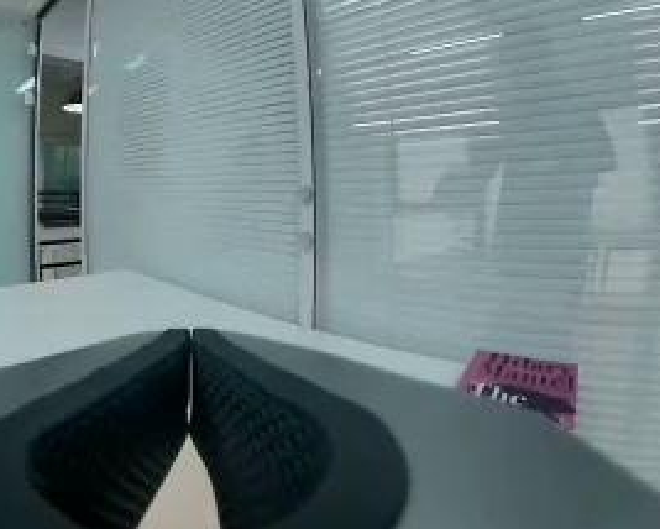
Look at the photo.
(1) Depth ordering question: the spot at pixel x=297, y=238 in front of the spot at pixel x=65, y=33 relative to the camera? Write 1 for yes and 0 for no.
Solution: 1
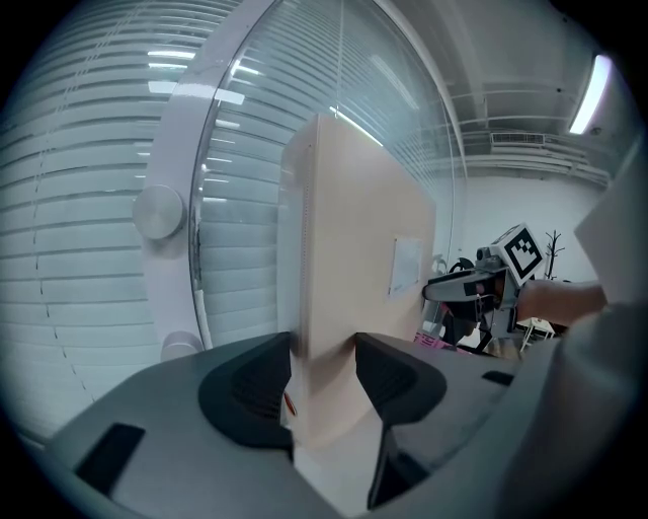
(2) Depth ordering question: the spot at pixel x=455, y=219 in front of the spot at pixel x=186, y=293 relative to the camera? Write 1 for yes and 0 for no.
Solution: 0
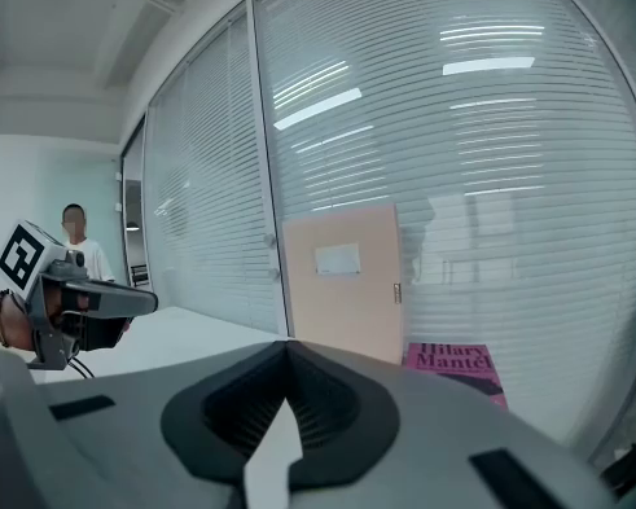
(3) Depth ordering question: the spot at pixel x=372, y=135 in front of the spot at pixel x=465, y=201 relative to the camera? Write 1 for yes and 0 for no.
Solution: 0
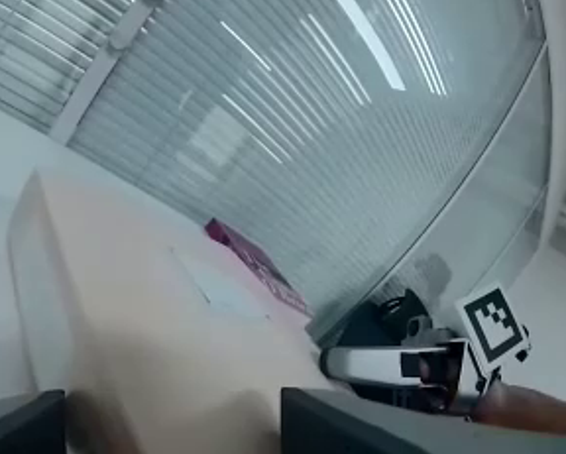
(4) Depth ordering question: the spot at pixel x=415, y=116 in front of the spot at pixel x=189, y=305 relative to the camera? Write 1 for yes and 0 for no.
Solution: 0
